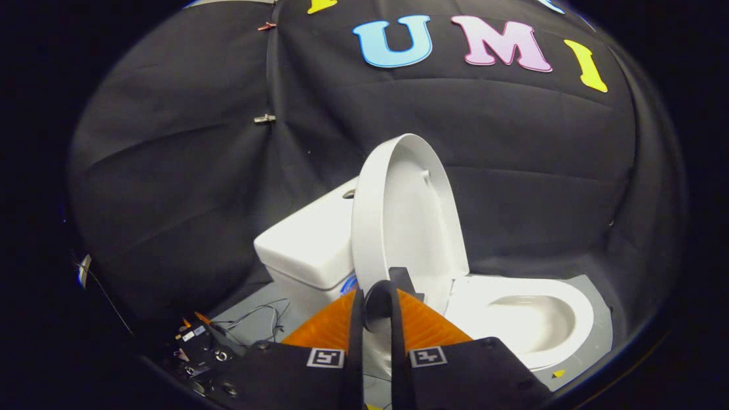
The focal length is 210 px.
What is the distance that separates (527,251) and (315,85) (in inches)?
52.08

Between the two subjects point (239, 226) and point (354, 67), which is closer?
point (354, 67)

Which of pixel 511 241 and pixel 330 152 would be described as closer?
pixel 511 241

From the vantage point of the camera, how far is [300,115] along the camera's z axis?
94.6cm

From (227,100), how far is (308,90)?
39.7 centimetres

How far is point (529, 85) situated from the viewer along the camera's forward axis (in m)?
0.458

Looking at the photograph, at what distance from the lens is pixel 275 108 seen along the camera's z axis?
3.065 feet

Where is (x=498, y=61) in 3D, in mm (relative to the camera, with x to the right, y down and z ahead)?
(450, -581, 466)

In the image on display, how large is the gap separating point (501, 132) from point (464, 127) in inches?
5.47

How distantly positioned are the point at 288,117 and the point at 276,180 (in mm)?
404

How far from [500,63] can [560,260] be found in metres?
1.029

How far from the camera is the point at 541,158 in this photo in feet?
1.884

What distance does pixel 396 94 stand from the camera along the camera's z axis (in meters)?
0.708

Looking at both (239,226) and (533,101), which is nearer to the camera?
(533,101)

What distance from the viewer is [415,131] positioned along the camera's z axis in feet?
2.500

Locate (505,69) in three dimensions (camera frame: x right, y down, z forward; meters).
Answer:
(0.472, -0.547, 0.471)

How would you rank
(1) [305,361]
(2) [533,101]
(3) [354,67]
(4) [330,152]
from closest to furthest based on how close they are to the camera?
1. (1) [305,361]
2. (2) [533,101]
3. (3) [354,67]
4. (4) [330,152]

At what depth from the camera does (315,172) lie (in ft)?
3.710

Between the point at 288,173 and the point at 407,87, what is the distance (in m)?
0.803

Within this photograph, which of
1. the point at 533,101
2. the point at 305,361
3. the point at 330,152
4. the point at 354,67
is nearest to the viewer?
the point at 305,361

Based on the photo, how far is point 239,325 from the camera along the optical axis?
93.3cm

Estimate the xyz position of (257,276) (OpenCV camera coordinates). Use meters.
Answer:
(-0.673, 0.504, 1.157)

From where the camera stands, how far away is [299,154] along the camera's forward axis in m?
1.083
